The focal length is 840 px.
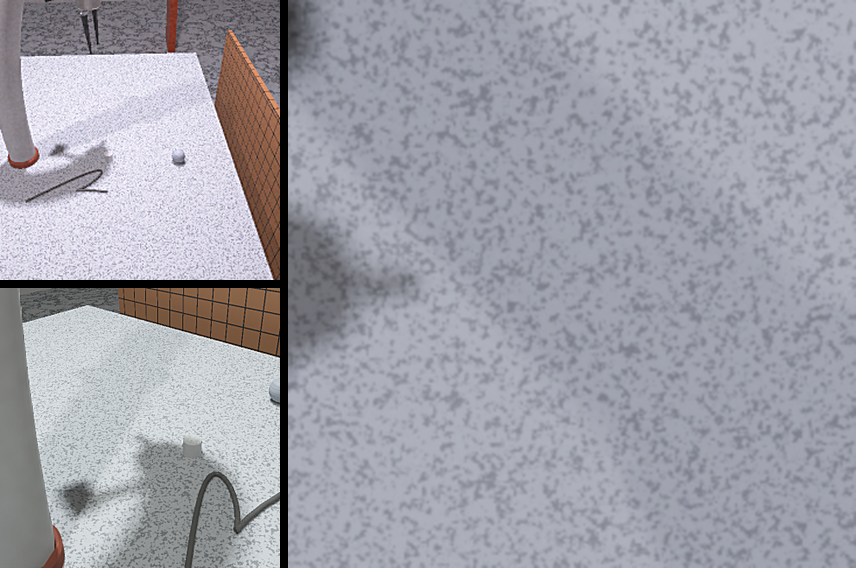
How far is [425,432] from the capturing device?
44.5 cm

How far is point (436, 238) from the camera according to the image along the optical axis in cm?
42.1

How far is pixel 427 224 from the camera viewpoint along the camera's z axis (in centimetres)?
41.9

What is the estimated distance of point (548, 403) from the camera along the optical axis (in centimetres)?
44.8

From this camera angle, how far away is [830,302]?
451 millimetres

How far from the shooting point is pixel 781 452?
46.9cm
